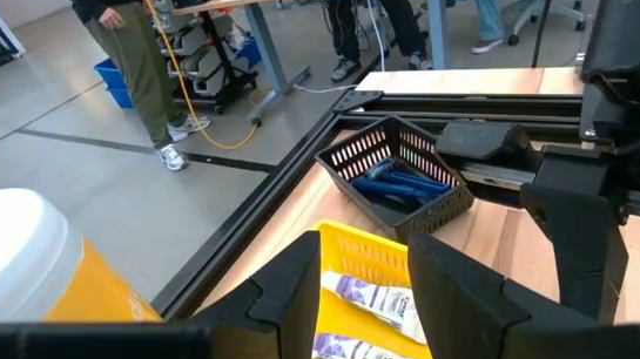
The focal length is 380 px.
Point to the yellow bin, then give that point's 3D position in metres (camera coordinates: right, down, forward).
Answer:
(358, 278), at (0.033, 0.085, 0.322)

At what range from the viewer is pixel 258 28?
250.3cm

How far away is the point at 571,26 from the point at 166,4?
259.5cm

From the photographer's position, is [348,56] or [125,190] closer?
[125,190]

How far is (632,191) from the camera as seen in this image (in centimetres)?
13.3

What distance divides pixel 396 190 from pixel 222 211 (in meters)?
1.629

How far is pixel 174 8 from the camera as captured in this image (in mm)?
2420

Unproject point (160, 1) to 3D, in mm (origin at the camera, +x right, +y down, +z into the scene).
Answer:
(-1002, -1117, 2421)

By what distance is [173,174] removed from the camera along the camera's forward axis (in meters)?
2.360

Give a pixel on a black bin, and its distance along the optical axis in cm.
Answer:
(398,188), 40.3 cm

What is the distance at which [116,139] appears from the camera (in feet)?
9.962

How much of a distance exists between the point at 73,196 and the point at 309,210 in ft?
8.475

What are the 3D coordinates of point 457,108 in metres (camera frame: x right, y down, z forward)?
(0.183, -0.094, 0.500)

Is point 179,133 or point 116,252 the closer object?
point 116,252

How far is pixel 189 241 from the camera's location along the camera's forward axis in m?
1.818

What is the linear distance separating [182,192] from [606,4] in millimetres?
2238

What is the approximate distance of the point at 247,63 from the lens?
10.078ft

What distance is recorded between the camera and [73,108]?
12.762ft

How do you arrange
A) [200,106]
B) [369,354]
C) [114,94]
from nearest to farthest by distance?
[369,354] < [200,106] < [114,94]
